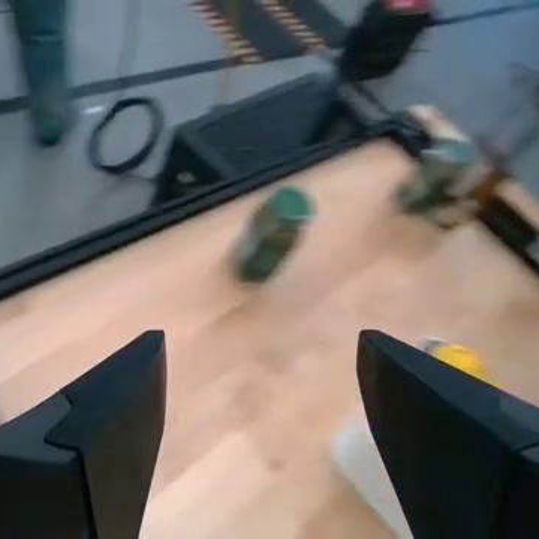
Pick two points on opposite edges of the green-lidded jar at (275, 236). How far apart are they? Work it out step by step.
Real size ≈ 4.8 cm
Opposite edges: (250, 222), (293, 246)
Apparent size = √((293 − 250)² + (246 − 222)²) = 49 px
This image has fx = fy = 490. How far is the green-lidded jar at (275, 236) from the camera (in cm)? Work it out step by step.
Depth = focal length × real size / apparent size = 490 × 4.8 / 49 = 48.0 cm
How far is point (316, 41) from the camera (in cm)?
269.2
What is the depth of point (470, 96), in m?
2.884
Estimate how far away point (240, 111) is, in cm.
115.4
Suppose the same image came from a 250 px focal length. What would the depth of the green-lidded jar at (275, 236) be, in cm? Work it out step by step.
Depth = focal length × real size / apparent size = 250 × 4.8 / 49 = 24.5 cm
